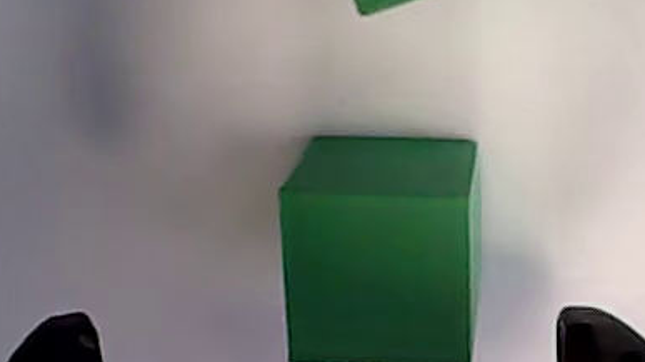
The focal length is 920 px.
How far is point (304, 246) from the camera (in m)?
0.103
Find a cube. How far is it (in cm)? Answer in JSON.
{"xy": [377, 212], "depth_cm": 10.2}
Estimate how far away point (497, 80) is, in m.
0.122
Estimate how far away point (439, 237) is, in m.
0.102
